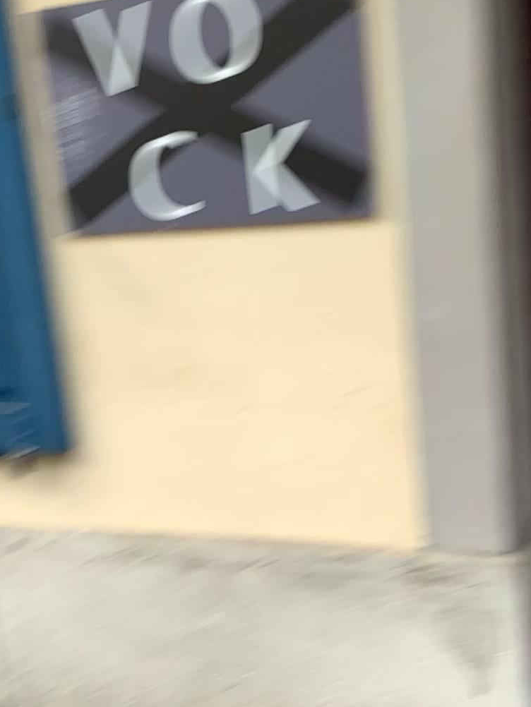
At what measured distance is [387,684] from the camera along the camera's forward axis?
1961mm

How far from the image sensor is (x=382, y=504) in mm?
1904

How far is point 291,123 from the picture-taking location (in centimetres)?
181

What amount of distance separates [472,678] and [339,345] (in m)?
0.61

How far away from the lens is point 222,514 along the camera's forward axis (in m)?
2.04

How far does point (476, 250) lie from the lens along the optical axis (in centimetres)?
179

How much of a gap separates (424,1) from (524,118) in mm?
298

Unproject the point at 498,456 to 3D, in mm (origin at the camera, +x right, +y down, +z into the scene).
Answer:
(377, 167, 1820)

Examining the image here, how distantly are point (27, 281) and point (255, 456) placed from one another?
53cm

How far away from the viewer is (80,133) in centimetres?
197

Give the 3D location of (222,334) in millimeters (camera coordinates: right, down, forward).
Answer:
(-73, -32, 1963)

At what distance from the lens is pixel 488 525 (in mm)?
1837

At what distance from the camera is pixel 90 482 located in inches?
84.8

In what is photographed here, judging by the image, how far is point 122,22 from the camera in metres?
1.89

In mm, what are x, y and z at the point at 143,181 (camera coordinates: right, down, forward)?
(-207, -293, 1942)

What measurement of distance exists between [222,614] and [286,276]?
2.13ft
